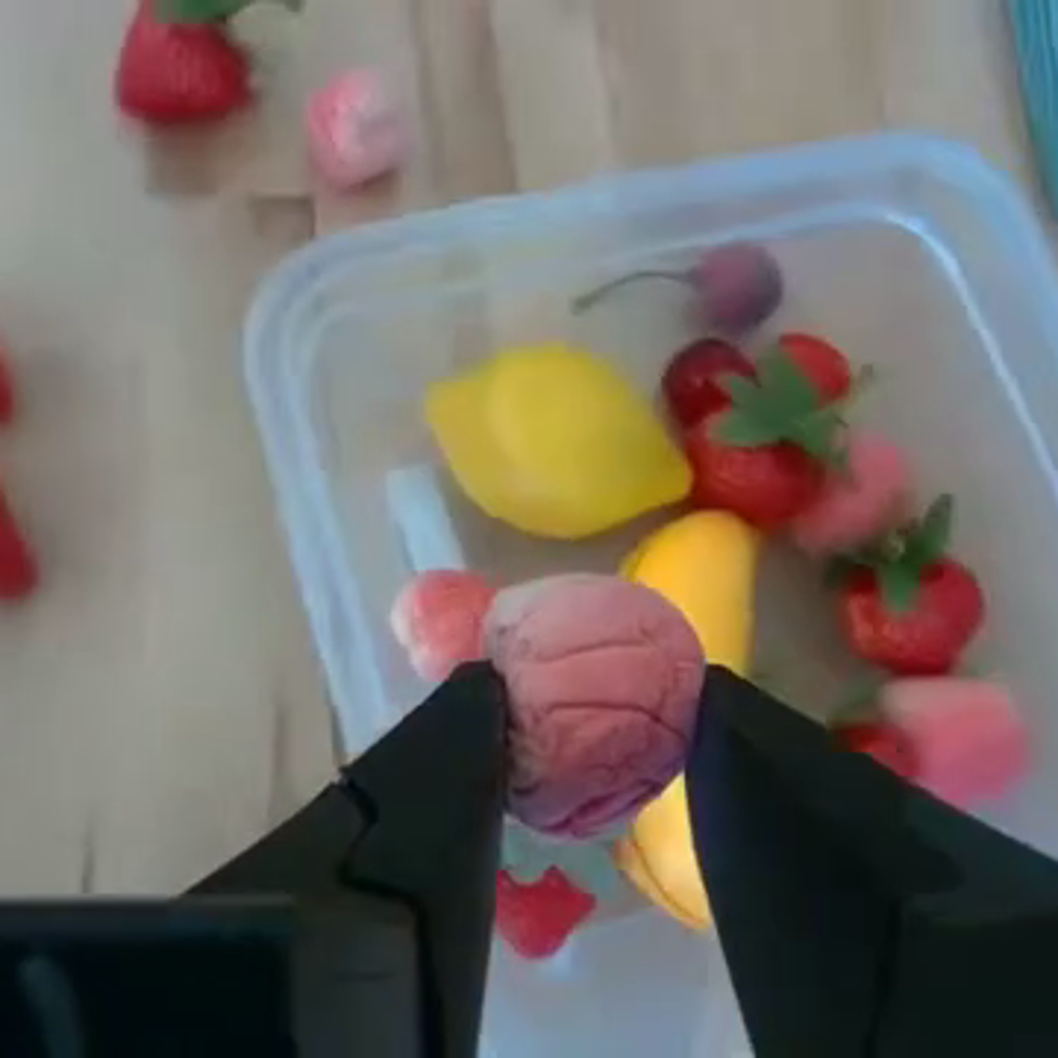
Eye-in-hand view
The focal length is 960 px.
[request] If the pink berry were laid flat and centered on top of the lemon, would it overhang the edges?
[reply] no
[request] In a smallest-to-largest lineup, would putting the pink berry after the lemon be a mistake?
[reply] yes
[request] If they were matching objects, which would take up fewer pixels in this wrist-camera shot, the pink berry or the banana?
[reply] the banana
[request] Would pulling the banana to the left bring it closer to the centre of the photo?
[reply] yes
